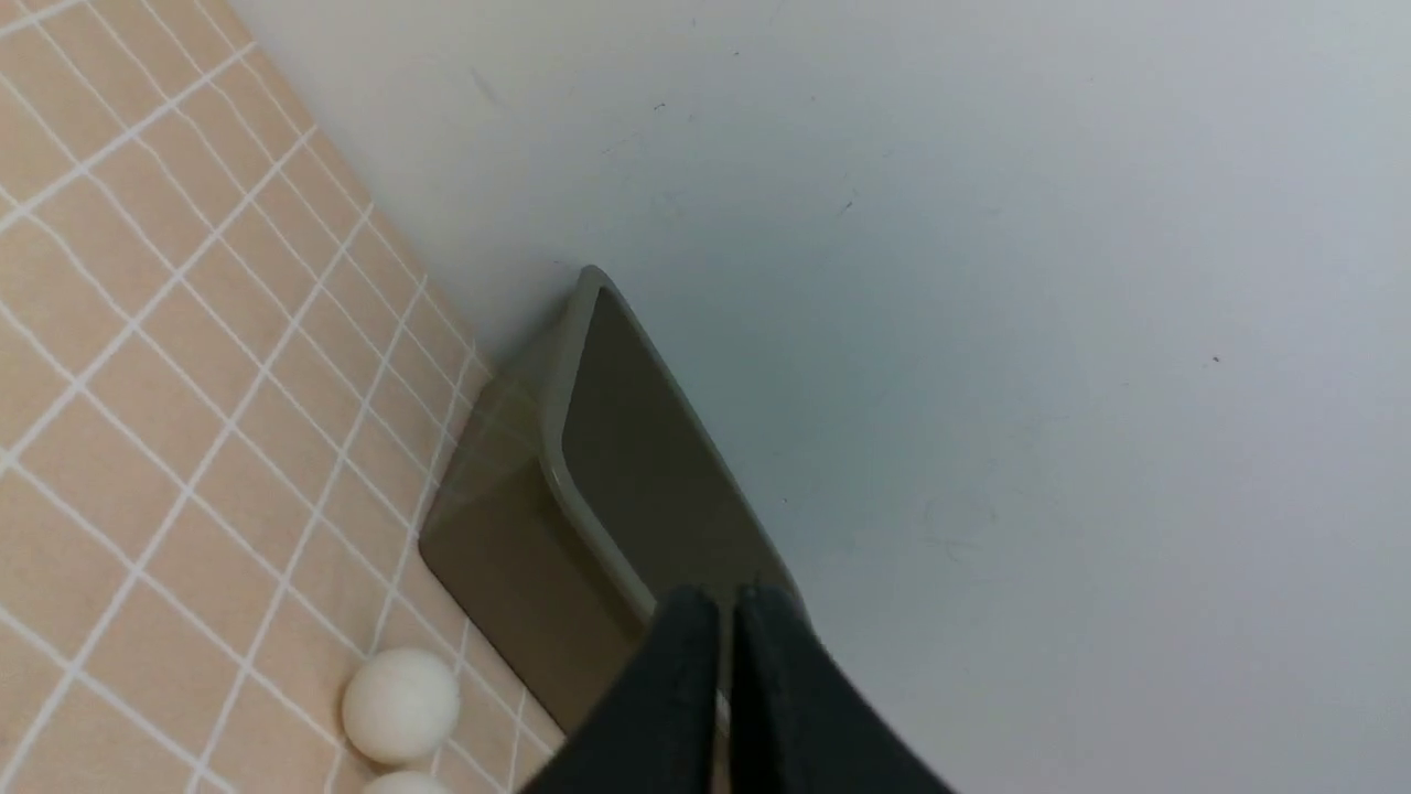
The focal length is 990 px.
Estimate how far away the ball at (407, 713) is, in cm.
35.1
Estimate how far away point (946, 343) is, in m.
0.62
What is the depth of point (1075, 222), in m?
0.58
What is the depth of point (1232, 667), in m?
0.77
